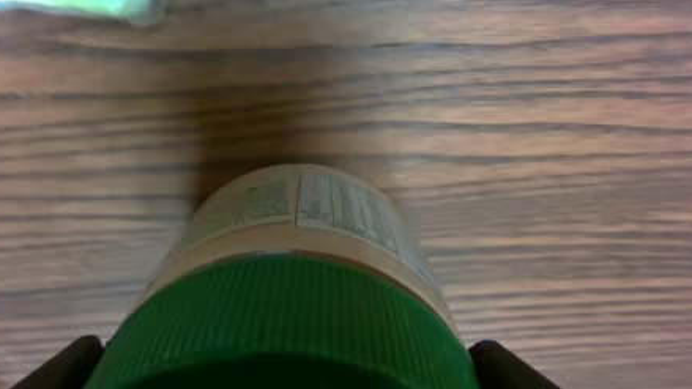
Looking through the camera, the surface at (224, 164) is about 14 cm away.
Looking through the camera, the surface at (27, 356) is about 16 cm away.
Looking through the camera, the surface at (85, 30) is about 13 cm away.
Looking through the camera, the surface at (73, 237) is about 15 cm away.
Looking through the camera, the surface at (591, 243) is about 17 cm away.
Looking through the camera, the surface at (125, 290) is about 15 cm away.
